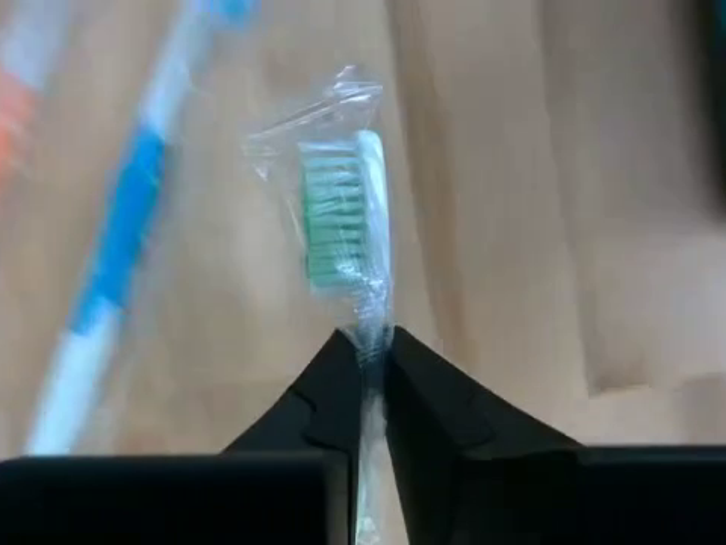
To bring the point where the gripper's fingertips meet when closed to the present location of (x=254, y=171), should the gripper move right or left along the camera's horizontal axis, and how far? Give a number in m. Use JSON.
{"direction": "left", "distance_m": 0.035}

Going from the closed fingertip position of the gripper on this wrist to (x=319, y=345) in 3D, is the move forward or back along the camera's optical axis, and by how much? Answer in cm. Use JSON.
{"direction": "forward", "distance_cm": 4.0}

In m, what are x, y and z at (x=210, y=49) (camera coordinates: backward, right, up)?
(-0.137, -0.044, 0.064)

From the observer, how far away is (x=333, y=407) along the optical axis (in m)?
0.069

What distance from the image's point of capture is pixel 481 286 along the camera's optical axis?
0.150 metres

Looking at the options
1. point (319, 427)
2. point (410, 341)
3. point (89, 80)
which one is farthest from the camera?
point (89, 80)

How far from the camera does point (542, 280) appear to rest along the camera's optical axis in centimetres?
15.1

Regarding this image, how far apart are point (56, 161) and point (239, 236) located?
0.192ft

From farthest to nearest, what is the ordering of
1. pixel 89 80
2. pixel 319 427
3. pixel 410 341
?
1. pixel 89 80
2. pixel 410 341
3. pixel 319 427

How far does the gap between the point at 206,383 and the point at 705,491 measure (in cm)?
13.6

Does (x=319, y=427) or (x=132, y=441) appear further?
(x=132, y=441)

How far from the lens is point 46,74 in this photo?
13.6cm

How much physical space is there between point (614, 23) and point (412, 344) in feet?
0.375

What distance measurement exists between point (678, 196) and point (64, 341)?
0.189 m

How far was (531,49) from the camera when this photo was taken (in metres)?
0.142

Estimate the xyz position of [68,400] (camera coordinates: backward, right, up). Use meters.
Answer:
(-0.148, -0.092, -0.040)

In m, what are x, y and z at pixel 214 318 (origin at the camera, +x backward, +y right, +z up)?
(-0.148, -0.045, -0.014)

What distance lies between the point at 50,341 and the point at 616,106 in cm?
18.3

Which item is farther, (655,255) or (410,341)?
(655,255)

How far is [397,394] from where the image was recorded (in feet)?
0.293

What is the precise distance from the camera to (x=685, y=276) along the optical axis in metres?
0.152

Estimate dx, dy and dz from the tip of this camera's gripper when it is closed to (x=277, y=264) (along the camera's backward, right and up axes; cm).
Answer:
(-3.7, -2.9, 2.0)

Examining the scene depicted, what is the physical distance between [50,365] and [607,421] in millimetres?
174

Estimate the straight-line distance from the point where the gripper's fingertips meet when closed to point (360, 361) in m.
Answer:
0.021

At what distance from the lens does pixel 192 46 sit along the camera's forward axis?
137 mm

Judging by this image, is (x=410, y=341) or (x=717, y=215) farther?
(x=717, y=215)

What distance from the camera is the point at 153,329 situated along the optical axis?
5.79 inches
